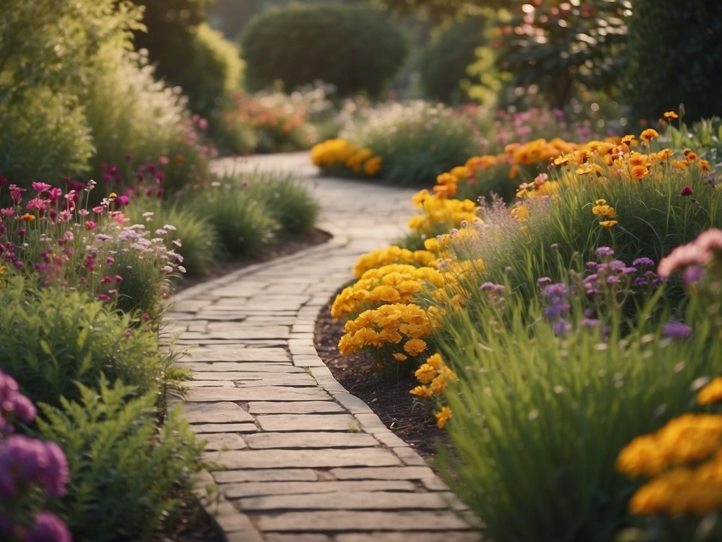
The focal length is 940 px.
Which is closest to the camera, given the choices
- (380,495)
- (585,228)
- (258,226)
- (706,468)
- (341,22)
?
(706,468)

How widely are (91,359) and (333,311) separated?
72.0 inches

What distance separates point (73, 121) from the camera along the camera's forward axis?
822 cm

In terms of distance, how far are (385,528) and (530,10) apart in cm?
1084

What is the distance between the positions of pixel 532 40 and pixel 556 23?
15.8 inches

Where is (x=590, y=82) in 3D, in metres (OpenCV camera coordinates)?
(3.08, -2.53, 12.66)

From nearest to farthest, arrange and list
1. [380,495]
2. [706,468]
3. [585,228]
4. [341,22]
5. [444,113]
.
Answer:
1. [706,468]
2. [380,495]
3. [585,228]
4. [444,113]
5. [341,22]

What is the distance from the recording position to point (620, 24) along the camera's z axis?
12.6m

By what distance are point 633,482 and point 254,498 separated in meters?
1.38

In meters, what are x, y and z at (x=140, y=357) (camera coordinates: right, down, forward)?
(-0.97, 0.38, 4.15)

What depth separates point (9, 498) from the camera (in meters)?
2.61

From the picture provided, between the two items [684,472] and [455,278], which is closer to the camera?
[684,472]

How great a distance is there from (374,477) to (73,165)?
212 inches

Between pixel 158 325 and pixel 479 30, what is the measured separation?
2454 cm

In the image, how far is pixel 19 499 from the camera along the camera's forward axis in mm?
2686

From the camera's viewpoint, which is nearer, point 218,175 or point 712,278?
point 712,278

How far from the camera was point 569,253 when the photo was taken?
4911 mm

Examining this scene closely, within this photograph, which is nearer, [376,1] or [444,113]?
[444,113]

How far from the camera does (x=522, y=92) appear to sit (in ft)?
47.5

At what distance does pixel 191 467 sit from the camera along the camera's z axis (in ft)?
11.6

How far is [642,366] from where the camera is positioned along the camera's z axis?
122 inches

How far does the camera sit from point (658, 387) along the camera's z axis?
301 cm

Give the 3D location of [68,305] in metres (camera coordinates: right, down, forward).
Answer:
(-1.30, 0.15, 4.18)
